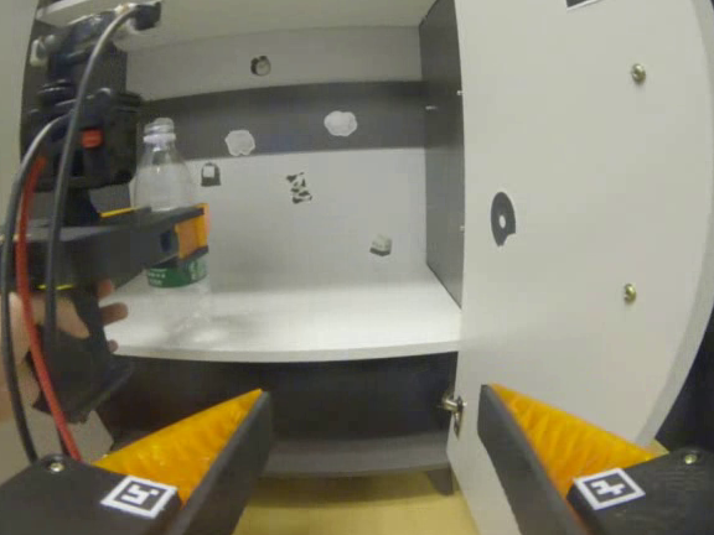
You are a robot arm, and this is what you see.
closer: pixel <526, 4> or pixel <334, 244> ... pixel <526, 4>
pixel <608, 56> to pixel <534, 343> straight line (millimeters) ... 193
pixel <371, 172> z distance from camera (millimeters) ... 607
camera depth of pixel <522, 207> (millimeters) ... 238
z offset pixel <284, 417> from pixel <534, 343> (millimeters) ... 337
